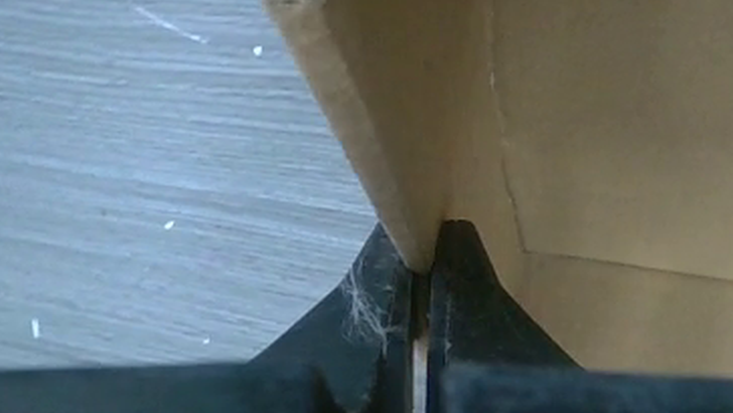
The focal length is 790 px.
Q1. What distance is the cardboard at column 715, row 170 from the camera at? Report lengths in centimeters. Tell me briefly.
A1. 18.8 centimeters from the camera.

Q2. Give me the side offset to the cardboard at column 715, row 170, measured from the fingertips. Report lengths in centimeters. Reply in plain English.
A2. For the cardboard at column 715, row 170: 7.2 centimeters to the right.

